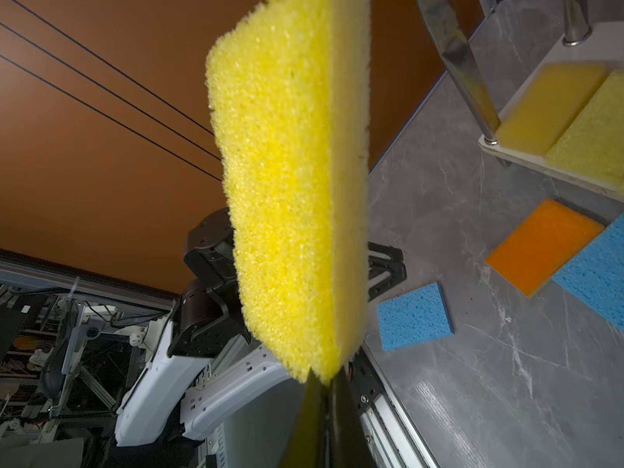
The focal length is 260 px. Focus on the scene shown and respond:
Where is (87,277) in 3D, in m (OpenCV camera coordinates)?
(-0.465, 0.085, 0.578)

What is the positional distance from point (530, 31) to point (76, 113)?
0.819 metres

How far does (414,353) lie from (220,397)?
30.8 centimetres

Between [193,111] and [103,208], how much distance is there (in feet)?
0.817

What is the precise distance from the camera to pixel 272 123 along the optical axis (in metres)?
0.077

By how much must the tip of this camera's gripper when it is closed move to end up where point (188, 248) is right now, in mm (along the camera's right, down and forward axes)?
(-126, -35, 175)

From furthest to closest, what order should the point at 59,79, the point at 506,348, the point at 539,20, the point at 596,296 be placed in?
the point at 539,20
the point at 59,79
the point at 506,348
the point at 596,296

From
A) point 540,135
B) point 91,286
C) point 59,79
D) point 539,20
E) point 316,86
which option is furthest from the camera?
point 91,286

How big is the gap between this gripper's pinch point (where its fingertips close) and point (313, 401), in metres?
0.021

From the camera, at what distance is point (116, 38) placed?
0.416 m

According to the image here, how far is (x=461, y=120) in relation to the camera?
20.09 inches

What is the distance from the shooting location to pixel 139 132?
1.604 feet

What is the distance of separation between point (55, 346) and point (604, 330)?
2.919 ft

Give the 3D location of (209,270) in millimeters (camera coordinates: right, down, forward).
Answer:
(-105, 35, 281)

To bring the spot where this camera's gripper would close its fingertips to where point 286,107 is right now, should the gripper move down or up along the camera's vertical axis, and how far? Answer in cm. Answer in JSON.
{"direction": "up", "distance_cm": 8.0}

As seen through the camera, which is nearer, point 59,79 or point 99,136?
point 59,79

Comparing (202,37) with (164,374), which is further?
(202,37)

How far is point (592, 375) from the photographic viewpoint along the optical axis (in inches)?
10.75

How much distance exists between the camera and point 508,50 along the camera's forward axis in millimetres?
485

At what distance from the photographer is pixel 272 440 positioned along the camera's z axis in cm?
57.7

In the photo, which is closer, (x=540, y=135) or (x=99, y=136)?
(x=540, y=135)

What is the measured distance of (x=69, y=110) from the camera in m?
0.442

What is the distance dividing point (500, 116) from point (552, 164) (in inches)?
4.54

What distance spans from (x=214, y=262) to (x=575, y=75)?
1.570 feet

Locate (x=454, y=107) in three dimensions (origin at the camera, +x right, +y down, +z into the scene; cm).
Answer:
(30.4, -25.2, 53.2)

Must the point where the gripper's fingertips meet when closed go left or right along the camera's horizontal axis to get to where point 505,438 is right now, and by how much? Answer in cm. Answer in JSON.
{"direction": "right", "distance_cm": 22.9}

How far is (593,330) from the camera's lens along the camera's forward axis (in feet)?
0.931
